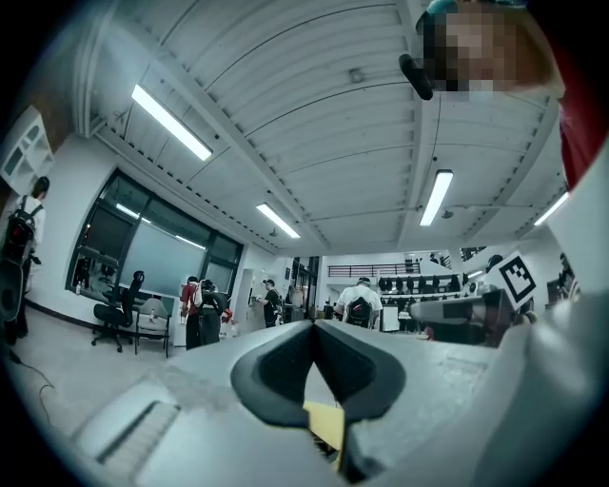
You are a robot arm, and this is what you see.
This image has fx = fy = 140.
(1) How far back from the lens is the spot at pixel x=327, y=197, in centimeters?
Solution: approximately 231.9 cm
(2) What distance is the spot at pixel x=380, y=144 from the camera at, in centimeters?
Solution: approximately 132.9 cm
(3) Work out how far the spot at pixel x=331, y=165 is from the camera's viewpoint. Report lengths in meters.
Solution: approximately 1.719 m
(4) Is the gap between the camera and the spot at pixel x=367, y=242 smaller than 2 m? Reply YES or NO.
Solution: NO
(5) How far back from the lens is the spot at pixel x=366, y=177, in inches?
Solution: approximately 71.7 in
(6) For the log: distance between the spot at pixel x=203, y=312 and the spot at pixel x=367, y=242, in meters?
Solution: approximately 3.742 m
